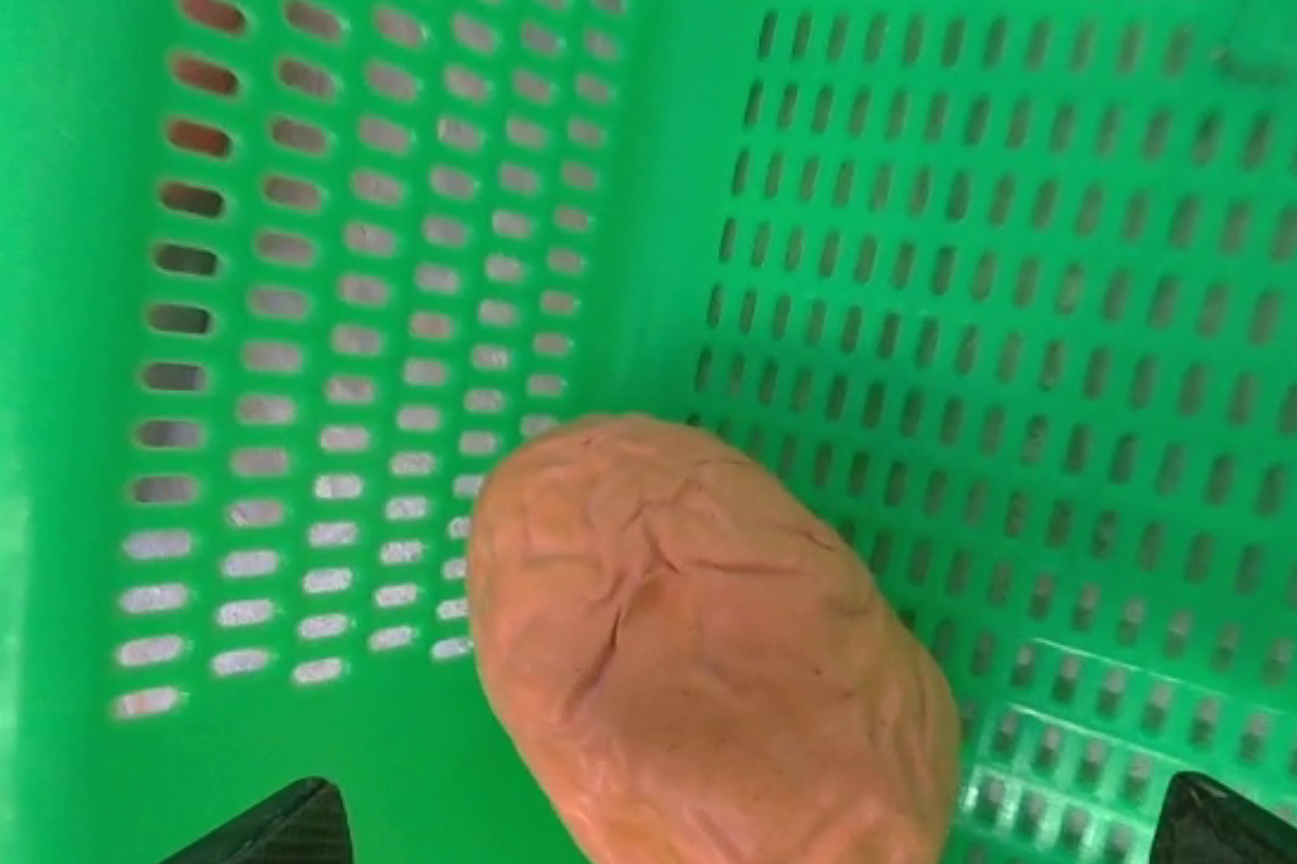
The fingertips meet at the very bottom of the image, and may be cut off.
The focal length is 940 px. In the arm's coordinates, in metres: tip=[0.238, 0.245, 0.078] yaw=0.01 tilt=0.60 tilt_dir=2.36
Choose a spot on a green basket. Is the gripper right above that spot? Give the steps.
Green basket: pixel (1050, 234)
Where the gripper would land: (824, 762)
Error right in the picture ≈ 0.020 m
Error up in the picture ≈ 0.071 m
Picture right, in the arm's axes = (cos(yaw), sin(yaw)) = (cos(0.01), sin(0.01)) = (1.000, 0.010)
Picture up, in the arm's axes = (-sin(yaw), cos(yaw)) = (-0.010, 1.000)
Move = error right × picture right + error up × picture up = 0.020 × (1.000, 0.010) + 0.071 × (-0.010, 1.000) = (0.019, 0.071) m
New position = tip + move = (0.238, 0.245) + (0.019, 0.071) = (0.257, 0.316) m
Length of the move = √(0.019² + 0.071²) = 0.073 m
Lined up (within 0.02 m)? 0.073 ≥ 0.02, so no
